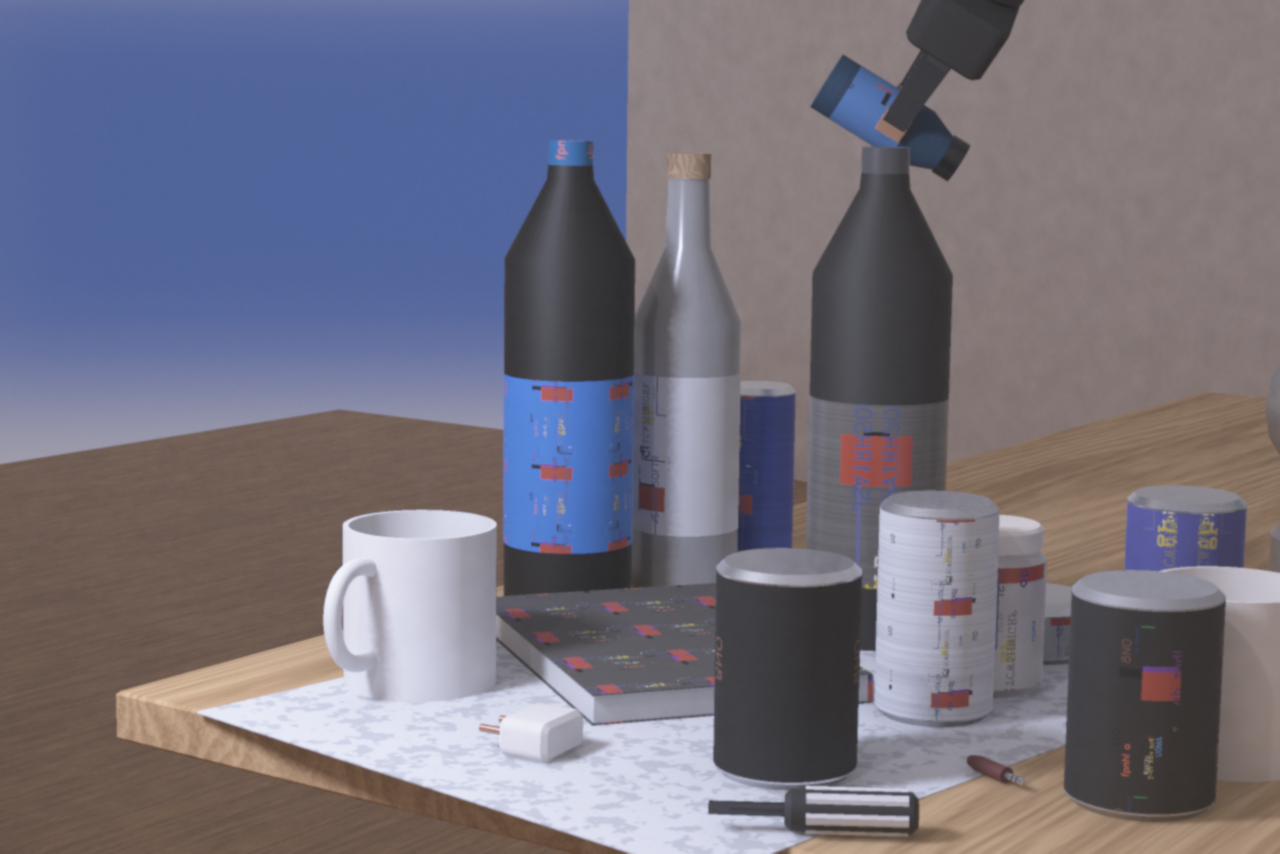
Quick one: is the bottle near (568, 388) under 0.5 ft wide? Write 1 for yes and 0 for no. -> 1
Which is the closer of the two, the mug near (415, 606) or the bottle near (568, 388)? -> The mug
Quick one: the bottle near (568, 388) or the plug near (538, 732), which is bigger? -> The bottle
